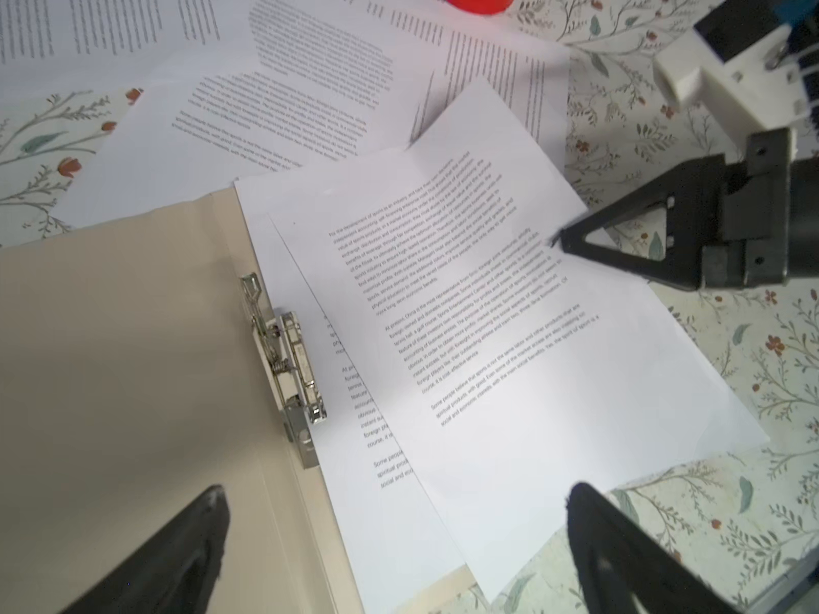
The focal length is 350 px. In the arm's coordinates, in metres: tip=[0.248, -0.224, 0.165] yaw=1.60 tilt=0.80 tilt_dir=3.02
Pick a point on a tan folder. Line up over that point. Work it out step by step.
Tan folder: pixel (91, 399)
Where the gripper would land: (359, 461)
Gap right in the image: about -0.171 m
Gap up in the image: about 0.038 m
Image right, in the arm's axes = (cos(yaw), sin(yaw)) = (cos(1.60), sin(1.60)) = (-0.029, 1.000)
Image up, in the arm's axes = (-sin(yaw), cos(yaw)) = (-1.000, -0.029)
Move = gap right * image right + gap up * image up = -0.171 * (-0.029, 1.000) + 0.038 * (-1.000, -0.029) = (-0.033, -0.172) m
New position = tip + move = (0.248, -0.224) + (-0.033, -0.172) = (0.215, -0.396) m
Length of the move = sqrt((-0.033)^2 + (-0.172)^2) = 0.175 m
Lined up before moving (within 0.02 m)? 0.175 >= 0.02, so no
